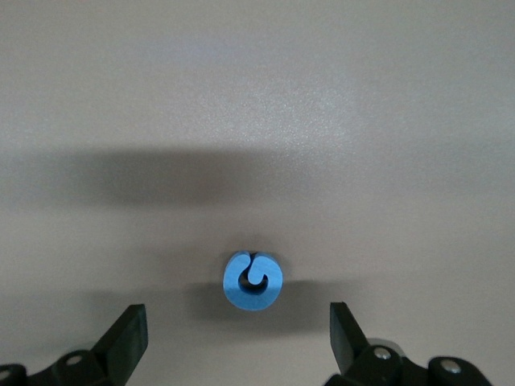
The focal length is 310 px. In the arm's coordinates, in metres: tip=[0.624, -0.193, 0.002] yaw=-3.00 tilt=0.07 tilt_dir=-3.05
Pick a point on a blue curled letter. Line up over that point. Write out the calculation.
Blue curled letter: pixel (253, 280)
Going straight down, the gripper lands at: (238, 307)
Offset right in the image ≈ 0.008 m
Offset up in the image ≈ 0.015 m
Image right, in the arm's axes = (cos(yaw), sin(yaw)) = (cos(-3.00), sin(-3.00)) = (-0.990, -0.141)
Image up, in the arm's axes = (-sin(yaw), cos(yaw)) = (0.141, -0.990)
Move = offset right × image right + offset up × image up = 0.008 × (-0.990, -0.141) + 0.015 × (0.141, -0.990) = (-0.006, -0.016) m
Target = tip + move = (0.624, -0.193) + (-0.006, -0.016) = (0.618, -0.209) m
Distance to move = √((-0.006)² + (-0.016)²) = 0.017 m
Lined up to begin with (within 0.02 m)? 0.017 < 0.02, so yes
